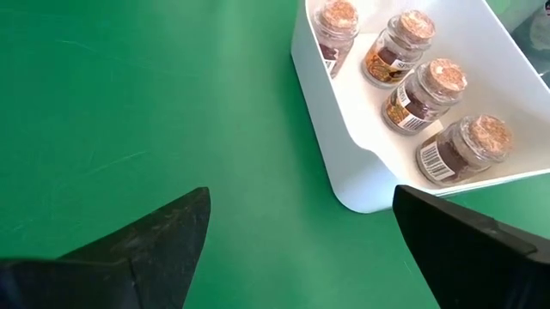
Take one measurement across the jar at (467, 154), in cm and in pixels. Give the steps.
Actual span ≈ 3.9 cm
Edges: (452, 124), (477, 173)
Apparent span = √((477 − 452)² + (173 − 124)²) = 55 px
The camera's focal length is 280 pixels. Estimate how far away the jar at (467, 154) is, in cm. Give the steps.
Depth = focal length × actual span ÷ apparent span = 280 × 3.9 ÷ 55 = 19.9 cm
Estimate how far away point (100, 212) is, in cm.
18.0
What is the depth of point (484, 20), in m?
0.209
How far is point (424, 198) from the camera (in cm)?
9.0
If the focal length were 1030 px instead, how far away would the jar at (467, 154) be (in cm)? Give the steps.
Depth = focal length × actual span ÷ apparent span = 1030 × 3.9 ÷ 55 = 73.0 cm
